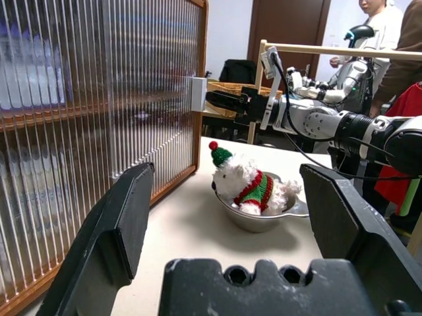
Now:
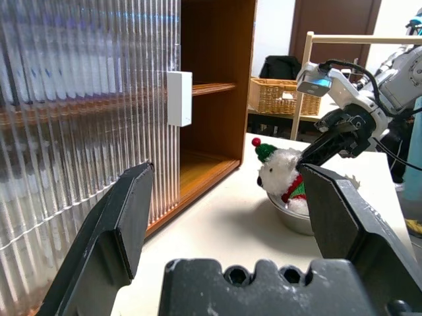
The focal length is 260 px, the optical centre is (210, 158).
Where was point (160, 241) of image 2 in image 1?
hidden
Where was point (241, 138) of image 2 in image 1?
[196, 144]
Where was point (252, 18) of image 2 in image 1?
[208, 29]
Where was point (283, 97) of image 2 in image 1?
hidden
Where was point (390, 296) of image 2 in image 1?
on the gripper
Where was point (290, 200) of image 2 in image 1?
[241, 204]
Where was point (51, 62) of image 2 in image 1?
out of view
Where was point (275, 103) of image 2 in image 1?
hidden
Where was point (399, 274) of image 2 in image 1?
on the gripper
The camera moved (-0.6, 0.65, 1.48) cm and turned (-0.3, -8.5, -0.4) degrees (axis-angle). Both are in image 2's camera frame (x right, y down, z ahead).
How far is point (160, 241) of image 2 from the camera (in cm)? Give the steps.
In image 1: hidden, so can't triangulate
Depth ≈ 29.6 cm
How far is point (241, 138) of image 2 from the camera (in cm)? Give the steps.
In image 1: (196, 144)
Lens distortion: small
Corrected for the turn = (196, 144) rotated by (0.3, 8.5, 0.4) degrees = (235, 143)
Parallax in x = 235 − 241 = -6 px, too small to triangulate
Depth ≈ 50.6 cm
